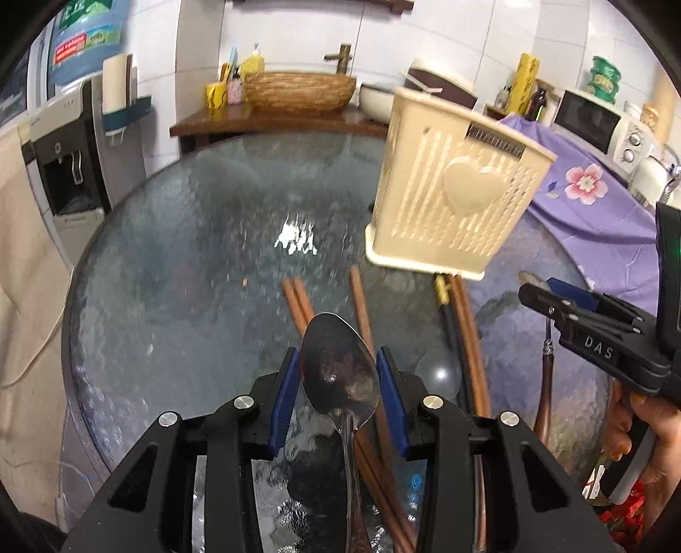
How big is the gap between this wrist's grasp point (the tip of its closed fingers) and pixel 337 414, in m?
0.032

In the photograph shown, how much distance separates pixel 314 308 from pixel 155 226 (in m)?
0.221

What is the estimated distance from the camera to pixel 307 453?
0.131 m

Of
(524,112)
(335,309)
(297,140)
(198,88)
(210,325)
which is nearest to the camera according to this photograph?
(210,325)

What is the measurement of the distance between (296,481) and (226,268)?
0.181 meters

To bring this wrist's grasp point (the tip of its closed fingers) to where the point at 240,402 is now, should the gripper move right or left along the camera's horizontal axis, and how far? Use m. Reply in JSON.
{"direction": "left", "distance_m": 0.032}

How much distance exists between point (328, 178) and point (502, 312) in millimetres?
296

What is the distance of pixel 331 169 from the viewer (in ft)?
1.290

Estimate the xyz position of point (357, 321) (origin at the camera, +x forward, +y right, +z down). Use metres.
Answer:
(0.202, 0.013, 0.027)

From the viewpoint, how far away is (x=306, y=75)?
556 millimetres

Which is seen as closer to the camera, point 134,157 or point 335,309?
point 335,309

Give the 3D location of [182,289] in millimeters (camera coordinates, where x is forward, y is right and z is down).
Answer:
(196, -136, 3)

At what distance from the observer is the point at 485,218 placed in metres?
0.200

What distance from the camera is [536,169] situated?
0.154 metres

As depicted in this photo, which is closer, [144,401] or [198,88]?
[144,401]

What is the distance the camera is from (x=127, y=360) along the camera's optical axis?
0.142m

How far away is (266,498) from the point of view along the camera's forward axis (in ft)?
0.353

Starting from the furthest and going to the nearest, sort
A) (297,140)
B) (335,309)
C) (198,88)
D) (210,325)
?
(198,88) → (297,140) → (335,309) → (210,325)

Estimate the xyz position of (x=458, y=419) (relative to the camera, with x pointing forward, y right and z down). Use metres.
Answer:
(0.064, 0.035, 0.039)

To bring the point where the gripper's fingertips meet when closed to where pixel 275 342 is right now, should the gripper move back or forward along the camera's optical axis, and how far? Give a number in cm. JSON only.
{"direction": "forward", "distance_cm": 4.8}

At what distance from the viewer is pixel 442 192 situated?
18.7 cm

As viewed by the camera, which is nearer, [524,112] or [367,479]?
[367,479]

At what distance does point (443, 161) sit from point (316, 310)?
150 mm

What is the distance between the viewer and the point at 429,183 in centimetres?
18.1

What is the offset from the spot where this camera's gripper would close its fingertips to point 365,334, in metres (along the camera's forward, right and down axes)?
(0.058, 0.019, 0.000)

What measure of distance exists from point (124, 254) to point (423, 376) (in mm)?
311

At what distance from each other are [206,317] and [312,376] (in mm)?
103
